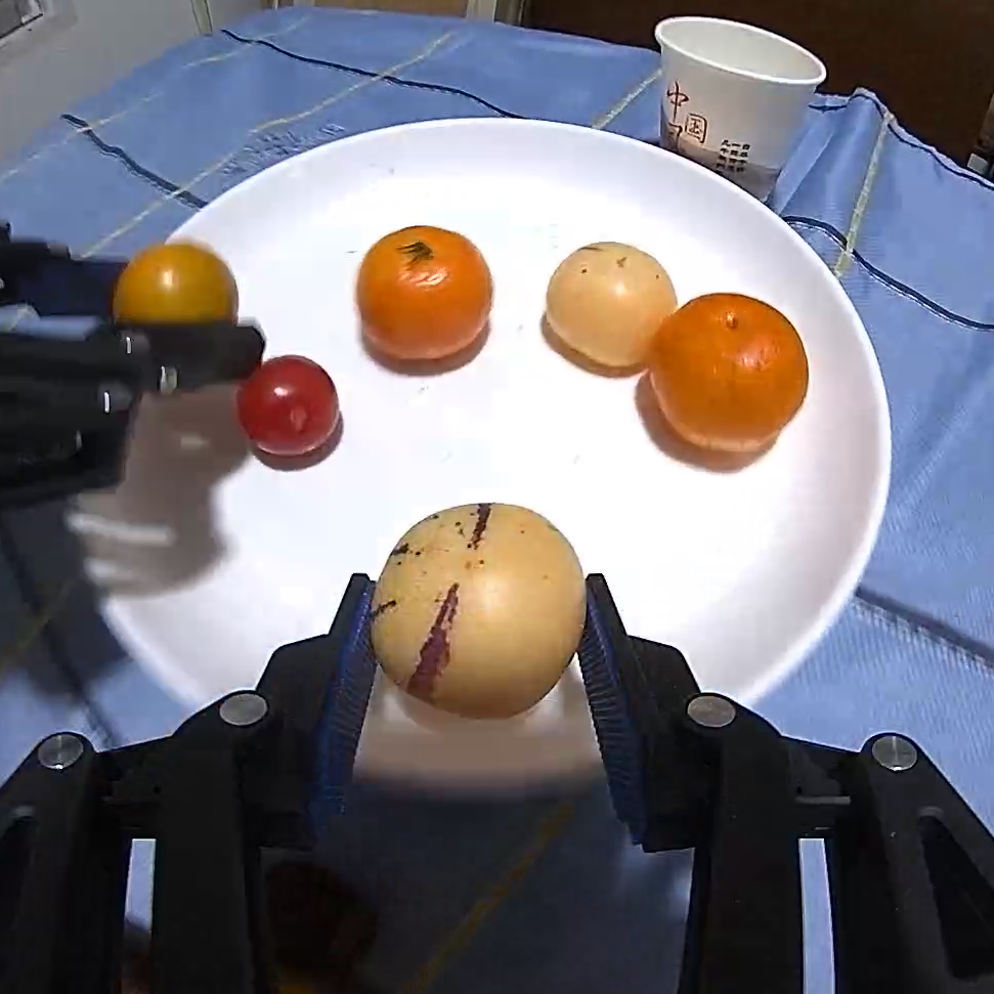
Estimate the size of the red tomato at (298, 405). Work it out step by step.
Actual size ≈ 3.0 cm
Endpoints: (236, 405), (338, 405)
Size in pixels = 338 − 236 = 102 px
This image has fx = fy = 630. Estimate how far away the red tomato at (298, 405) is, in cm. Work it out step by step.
Distance from the camera = focal length × actual size / size in pixels = 630 × 3.0 / 102 = 18.5 cm
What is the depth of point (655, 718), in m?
0.075
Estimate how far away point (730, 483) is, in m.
0.180
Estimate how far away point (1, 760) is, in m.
0.136
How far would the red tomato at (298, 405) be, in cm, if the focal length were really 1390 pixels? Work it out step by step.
Distance from the camera = focal length × actual size / size in pixels = 1390 × 3.0 / 102 = 40.9 cm
